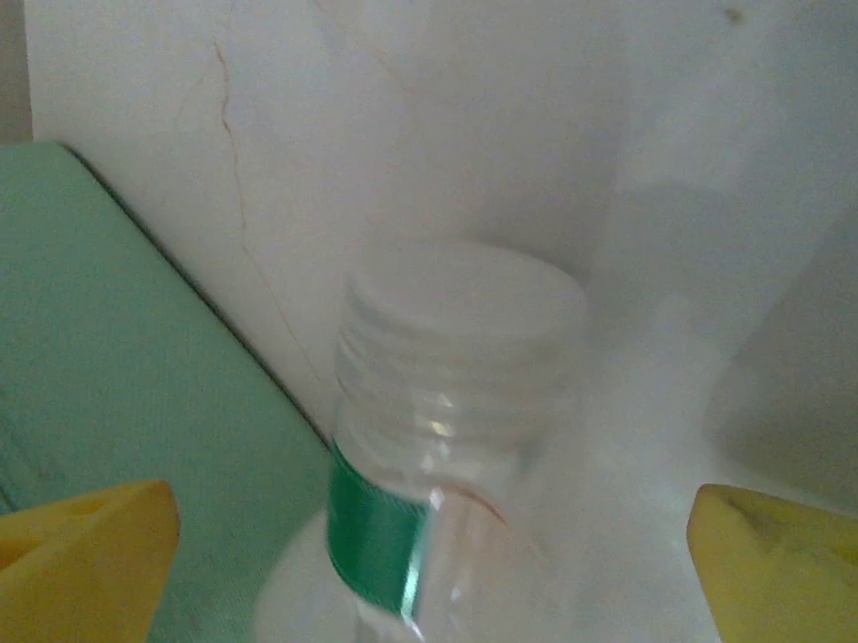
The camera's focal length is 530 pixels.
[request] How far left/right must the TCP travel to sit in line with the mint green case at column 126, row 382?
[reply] It comes to 8.8 centimeters to the left.
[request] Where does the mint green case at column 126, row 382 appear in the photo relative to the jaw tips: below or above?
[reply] In the photo, the mint green case at column 126, row 382 is above the jaw tips.
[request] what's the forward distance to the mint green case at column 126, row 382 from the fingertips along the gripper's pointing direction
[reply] Approximately 5.7 centimeters.
